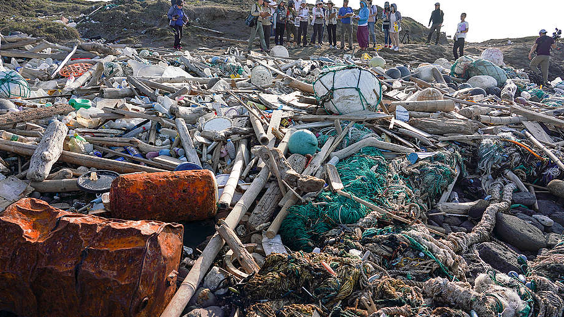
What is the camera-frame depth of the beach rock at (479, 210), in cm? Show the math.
Edge pixels: (484, 199), (472, 219)
True size parallel to the image plane ≈ 28.4 cm
Size in pixels = √((484 - 472)² + (219 - 199)²) = 23 px
Focal length ≈ 380 px
Depth = focal length · true size / size in pixels = 380 · 28.4 / 23 = 469.2 cm
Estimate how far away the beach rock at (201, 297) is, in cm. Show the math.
Edge pixels: (190, 300), (217, 300)
True size parallel to the image plane ≈ 22.4 cm
Size in pixels = 217 - 190 = 27 px
Depth = focal length · true size / size in pixels = 380 · 22.4 / 27 = 315.3 cm
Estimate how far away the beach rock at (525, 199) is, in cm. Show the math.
Edge pixels: (511, 196), (536, 201)
True size parallel to the image plane ≈ 33.6 cm
Size in pixels = √((536 - 511)² + (201 - 196)²) = 25 px
Depth = focal length · true size / size in pixels = 380 · 33.6 / 25 = 510.7 cm
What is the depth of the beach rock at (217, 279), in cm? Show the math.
Edge pixels: (220, 268), (208, 289)
True size parallel to the image plane ≈ 21.2 cm
Size in pixels = √((220 - 208)² + (289 - 268)²) = 24 px
Depth = focal length · true size / size in pixels = 380 · 21.2 / 24 = 335.7 cm
